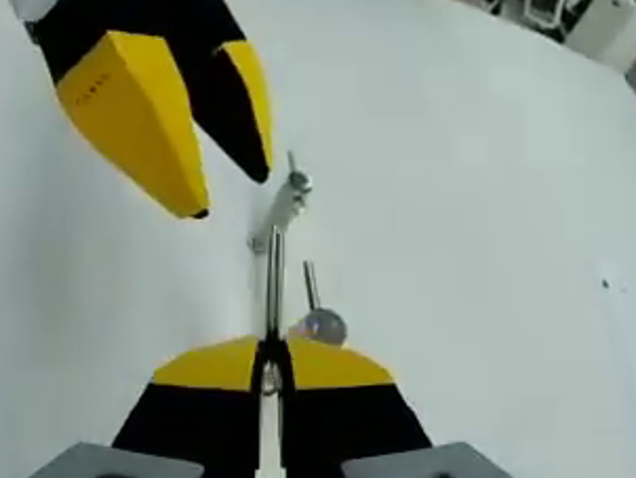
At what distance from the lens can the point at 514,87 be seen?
1.691ft

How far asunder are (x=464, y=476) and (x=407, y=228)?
0.853ft

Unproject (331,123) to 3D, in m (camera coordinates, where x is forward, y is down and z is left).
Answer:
(0.338, -0.089, -0.012)

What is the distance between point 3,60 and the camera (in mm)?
242

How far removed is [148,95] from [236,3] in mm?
352

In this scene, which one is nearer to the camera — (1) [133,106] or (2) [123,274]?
(1) [133,106]

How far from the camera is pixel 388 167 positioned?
1.105ft

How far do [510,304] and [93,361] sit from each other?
10.93 inches

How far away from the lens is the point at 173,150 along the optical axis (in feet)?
0.318

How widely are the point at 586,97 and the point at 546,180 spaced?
332 millimetres

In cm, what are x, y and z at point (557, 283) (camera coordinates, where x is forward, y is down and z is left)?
(34.9, 4.8, -20.7)

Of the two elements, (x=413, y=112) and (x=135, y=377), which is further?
(x=413, y=112)

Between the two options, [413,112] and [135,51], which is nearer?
[135,51]

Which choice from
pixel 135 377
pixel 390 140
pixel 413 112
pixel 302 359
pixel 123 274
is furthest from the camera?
pixel 413 112

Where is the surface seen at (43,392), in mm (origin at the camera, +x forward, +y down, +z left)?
(171, 79, 121)

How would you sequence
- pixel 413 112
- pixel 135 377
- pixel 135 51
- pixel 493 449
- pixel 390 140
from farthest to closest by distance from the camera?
pixel 413 112
pixel 390 140
pixel 493 449
pixel 135 377
pixel 135 51

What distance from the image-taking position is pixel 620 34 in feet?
8.244

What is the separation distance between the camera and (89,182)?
23.2cm

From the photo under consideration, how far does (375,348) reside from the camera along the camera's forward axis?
0.837 feet

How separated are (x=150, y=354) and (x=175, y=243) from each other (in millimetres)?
66

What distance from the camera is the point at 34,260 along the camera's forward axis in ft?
0.649

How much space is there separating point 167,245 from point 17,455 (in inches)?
5.49

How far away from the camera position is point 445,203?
0.341 meters
